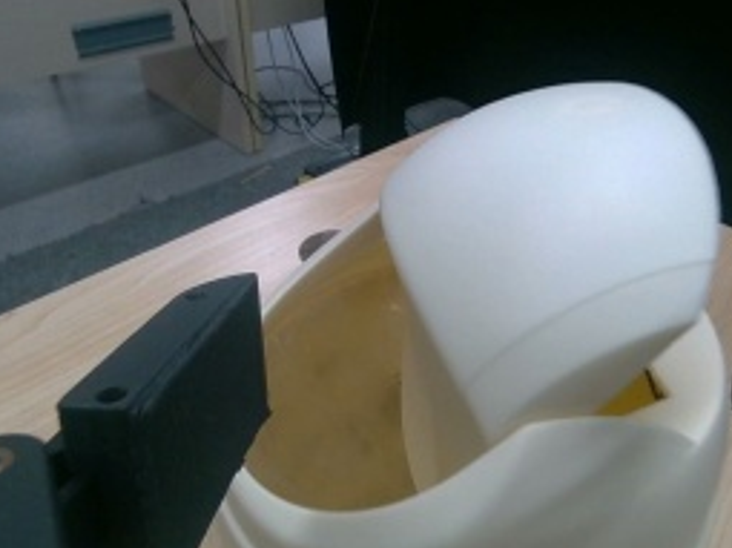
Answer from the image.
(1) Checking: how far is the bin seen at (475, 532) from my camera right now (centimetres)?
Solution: 10.7 cm
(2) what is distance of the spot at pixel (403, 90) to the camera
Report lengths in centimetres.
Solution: 160.1 cm
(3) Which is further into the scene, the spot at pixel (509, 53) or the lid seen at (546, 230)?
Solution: the spot at pixel (509, 53)
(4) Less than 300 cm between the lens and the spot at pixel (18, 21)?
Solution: yes
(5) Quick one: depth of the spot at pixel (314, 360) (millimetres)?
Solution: 211 mm
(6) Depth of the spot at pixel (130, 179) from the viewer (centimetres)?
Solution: 170.1 cm
